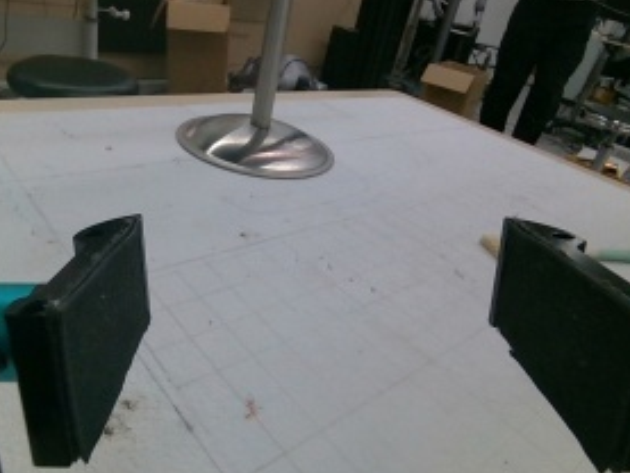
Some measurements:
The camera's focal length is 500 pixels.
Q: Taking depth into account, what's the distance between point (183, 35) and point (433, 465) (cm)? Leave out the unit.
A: 231.1
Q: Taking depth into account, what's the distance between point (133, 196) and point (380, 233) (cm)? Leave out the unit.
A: 17.9
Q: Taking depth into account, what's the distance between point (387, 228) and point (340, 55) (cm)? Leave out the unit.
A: 311.8
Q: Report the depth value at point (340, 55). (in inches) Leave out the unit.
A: 128.2
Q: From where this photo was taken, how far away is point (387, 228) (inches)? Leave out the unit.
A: 14.9
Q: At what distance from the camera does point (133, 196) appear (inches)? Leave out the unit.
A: 13.1
